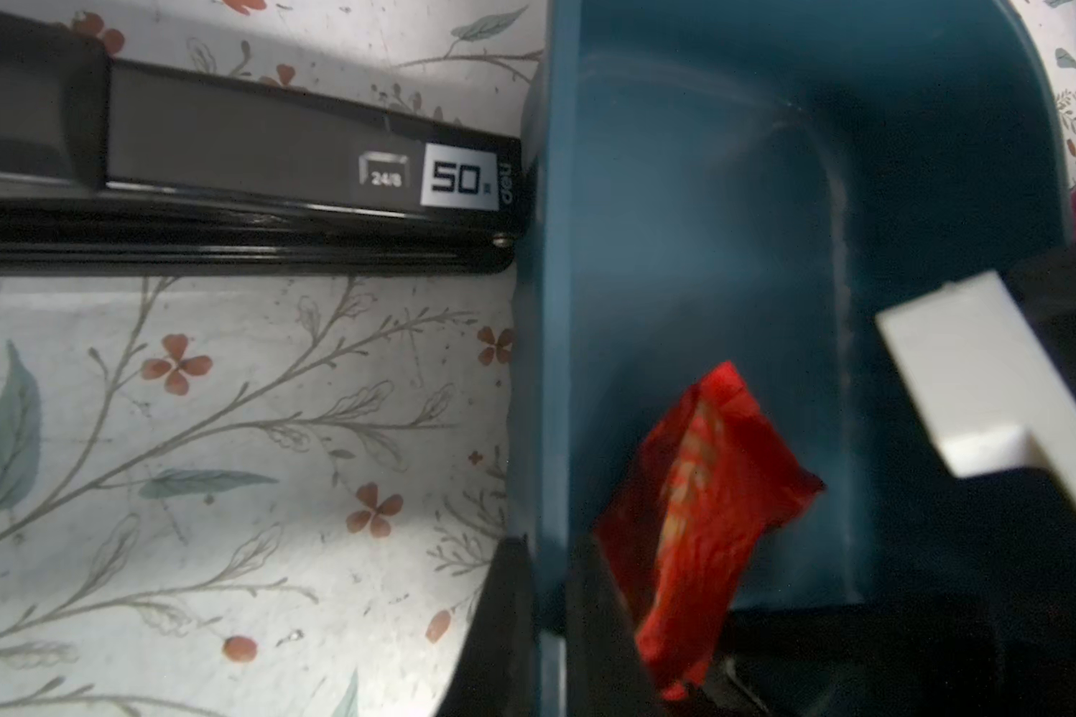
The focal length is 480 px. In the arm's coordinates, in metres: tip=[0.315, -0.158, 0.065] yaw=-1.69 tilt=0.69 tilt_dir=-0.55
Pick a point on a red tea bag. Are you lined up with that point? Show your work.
Red tea bag: pixel (716, 483)
Spot straight below the gripper: (483, 495)
Offset right in the image ≈ 0.054 m
Offset up in the image ≈ 0.008 m
Image right, in the arm's axes = (cos(yaw), sin(yaw)) = (cos(-1.69), sin(-1.69)) = (-0.119, -0.993)
Image up, in the arm's axes = (-sin(yaw), cos(yaw)) = (0.993, -0.119)
Move = offset right × image right + offset up × image up = 0.054 × (-0.119, -0.993) + 0.008 × (0.993, -0.119) = (0.002, -0.055) m
Goal = tip + move = (0.315, -0.158) + (0.002, -0.055) = (0.317, -0.213) m
Distance to move = √(0.002² + (-0.055)²) = 0.055 m
Lined up (within 0.02 m)? 0.055 ≥ 0.02, so no
